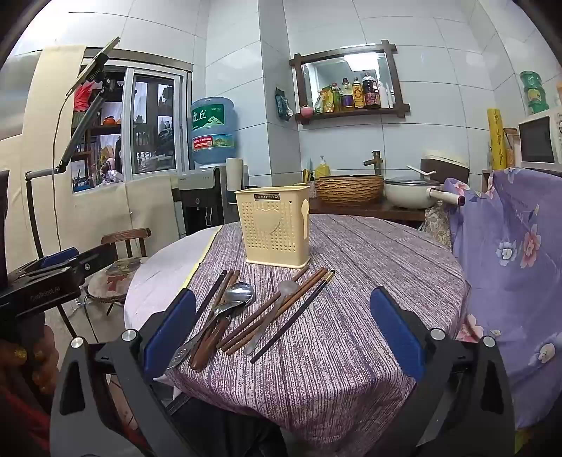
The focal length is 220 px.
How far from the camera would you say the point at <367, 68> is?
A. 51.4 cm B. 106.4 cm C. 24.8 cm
B
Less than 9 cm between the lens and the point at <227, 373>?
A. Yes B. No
B
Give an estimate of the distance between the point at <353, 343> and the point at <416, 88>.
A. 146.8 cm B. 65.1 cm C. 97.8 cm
A
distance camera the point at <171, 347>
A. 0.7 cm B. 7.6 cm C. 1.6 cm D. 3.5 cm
B
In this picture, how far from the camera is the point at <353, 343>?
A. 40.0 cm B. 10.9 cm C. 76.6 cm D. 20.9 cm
D
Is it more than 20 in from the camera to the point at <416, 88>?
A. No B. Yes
B
